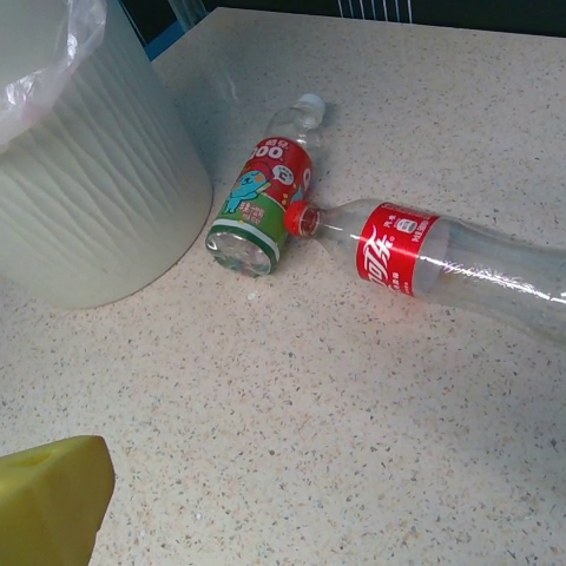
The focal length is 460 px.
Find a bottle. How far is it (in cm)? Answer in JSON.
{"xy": [245, 238], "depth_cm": 36.3}
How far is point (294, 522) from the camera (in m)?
0.287
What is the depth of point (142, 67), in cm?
33.1
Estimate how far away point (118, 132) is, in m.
0.317
